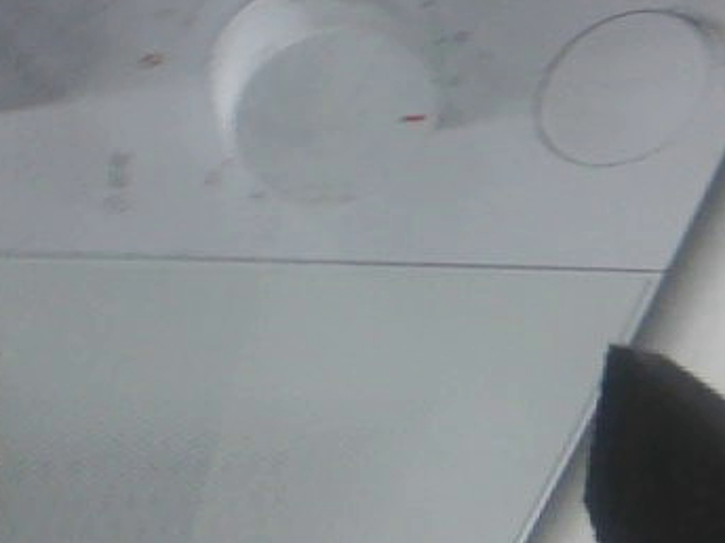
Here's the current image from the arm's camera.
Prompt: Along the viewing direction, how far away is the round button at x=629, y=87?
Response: 8.0 in

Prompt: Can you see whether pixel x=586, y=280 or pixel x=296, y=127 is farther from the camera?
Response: pixel x=586, y=280

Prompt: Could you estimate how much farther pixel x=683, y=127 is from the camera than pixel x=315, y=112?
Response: 1.7 in

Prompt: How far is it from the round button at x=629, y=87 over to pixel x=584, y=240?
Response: 1.5 in

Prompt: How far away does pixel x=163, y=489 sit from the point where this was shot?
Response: 10.2 in

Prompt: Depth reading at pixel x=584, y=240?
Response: 9.1 in

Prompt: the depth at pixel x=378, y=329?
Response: 9.3 in

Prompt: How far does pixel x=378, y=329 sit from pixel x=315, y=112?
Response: 3.0 in

